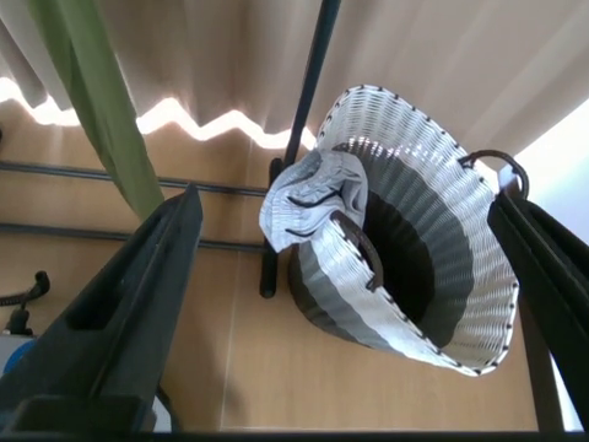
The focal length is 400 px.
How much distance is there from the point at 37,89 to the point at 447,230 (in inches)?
39.46

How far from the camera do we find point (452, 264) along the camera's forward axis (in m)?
0.864

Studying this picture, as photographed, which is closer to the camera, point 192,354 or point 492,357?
point 492,357

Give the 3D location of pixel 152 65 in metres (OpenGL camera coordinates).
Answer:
(-0.314, 0.347, -0.907)

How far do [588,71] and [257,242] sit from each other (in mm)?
901

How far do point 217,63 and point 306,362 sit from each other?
725 millimetres

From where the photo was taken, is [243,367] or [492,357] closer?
[492,357]

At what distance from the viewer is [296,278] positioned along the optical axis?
92.2 centimetres

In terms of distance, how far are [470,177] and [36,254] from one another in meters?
0.950

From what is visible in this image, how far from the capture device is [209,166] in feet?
3.531

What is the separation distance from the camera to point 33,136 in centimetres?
100.7

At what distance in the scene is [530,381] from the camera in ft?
3.252

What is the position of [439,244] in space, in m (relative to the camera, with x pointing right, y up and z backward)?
(0.341, -0.056, -0.905)

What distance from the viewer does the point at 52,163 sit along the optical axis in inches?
39.25

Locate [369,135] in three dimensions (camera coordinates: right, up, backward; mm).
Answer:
(160, 177, -819)

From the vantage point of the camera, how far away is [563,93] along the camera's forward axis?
38.02 inches

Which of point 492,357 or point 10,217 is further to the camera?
point 10,217

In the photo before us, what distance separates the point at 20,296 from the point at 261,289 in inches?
20.54

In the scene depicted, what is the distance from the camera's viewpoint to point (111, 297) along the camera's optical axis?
109 mm

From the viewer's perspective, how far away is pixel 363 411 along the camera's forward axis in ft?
3.085

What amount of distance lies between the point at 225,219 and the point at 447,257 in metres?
0.555
